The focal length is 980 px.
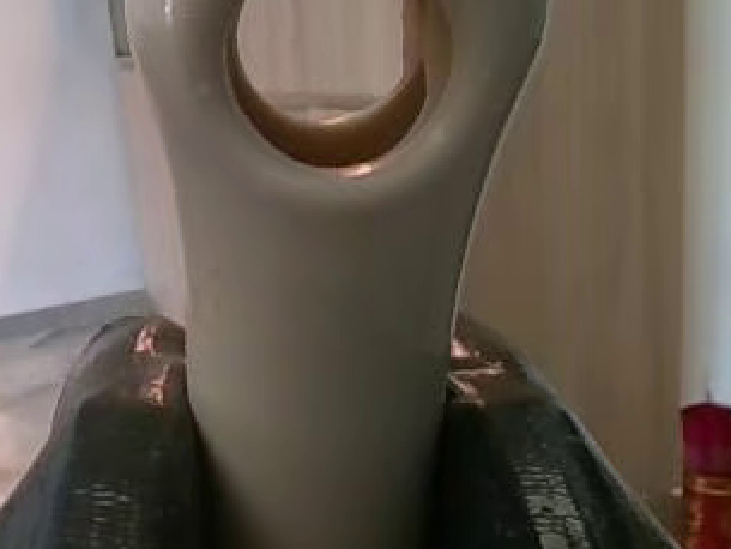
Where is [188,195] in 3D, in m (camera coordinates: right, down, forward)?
(-0.013, -0.006, 0.069)

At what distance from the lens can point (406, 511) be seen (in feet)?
0.255

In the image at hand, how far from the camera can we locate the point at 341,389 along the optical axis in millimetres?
70

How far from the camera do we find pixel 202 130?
0.065m

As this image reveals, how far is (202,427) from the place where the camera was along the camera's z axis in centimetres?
7.3

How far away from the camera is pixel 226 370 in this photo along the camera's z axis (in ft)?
0.231

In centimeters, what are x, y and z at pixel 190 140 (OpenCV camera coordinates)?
(-1.2, -0.9, 6.6)

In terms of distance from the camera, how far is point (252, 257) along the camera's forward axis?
6.7cm

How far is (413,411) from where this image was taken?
2.93 inches

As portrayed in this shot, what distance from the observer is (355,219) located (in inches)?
2.60

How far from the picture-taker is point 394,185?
67mm
